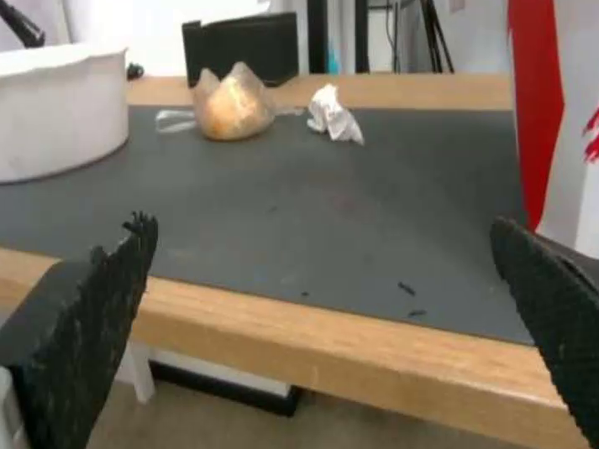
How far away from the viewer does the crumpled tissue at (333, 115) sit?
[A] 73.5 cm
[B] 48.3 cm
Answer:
B
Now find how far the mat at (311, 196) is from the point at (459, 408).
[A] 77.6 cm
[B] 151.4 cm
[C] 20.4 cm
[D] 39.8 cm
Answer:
C
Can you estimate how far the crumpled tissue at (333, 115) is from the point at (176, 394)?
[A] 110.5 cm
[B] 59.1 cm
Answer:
A
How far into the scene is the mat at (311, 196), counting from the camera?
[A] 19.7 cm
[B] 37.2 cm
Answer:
B
